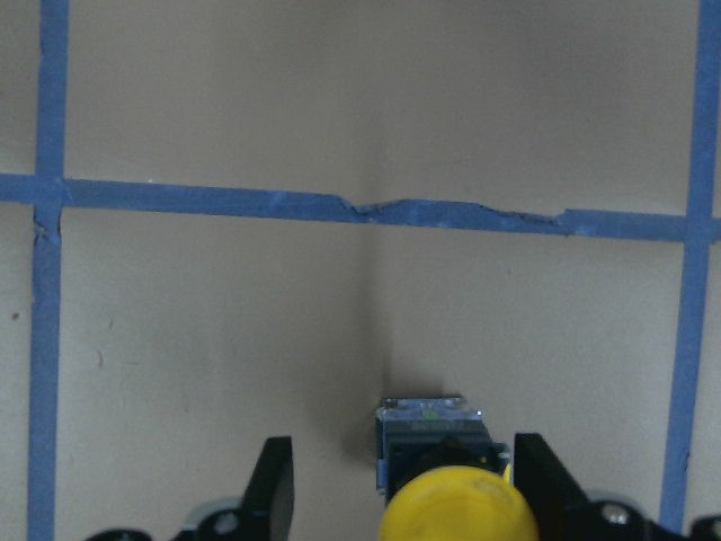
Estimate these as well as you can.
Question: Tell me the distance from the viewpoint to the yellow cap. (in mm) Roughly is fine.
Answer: 121

